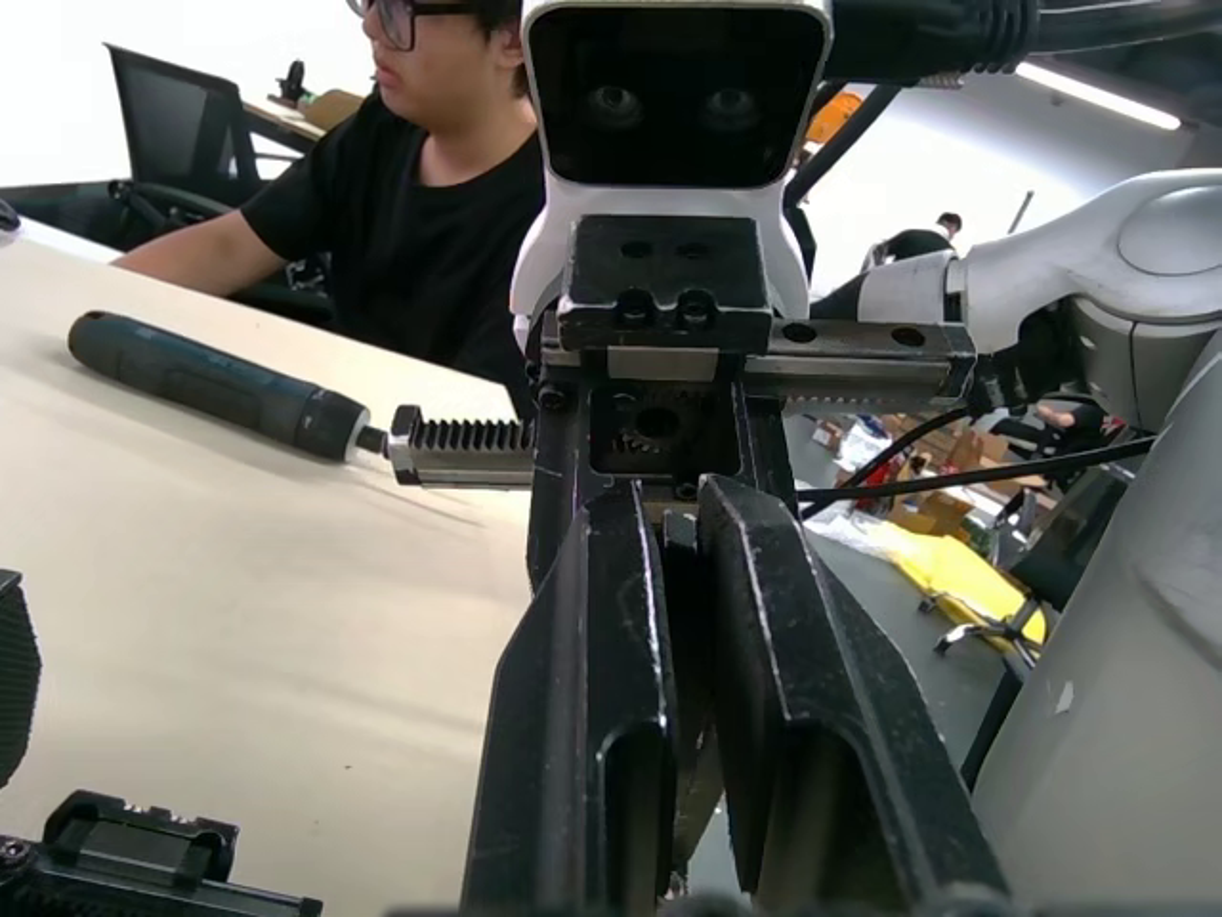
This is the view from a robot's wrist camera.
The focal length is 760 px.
- Of the black shirt and the dark blue-black pen-shaped electric screwdriver, which sits deeper in the scene?
- The black shirt
- The dark blue-black pen-shaped electric screwdriver — how long is it? Round it.
- 7 in
- Give an estimate of the distance between the dark blue-black pen-shaped electric screwdriver and the black shirt. Round it.
- 20 in
- Confirm or deny: the dark blue-black pen-shaped electric screwdriver is wider than 2.7 in. Reply YES or NO.
- NO
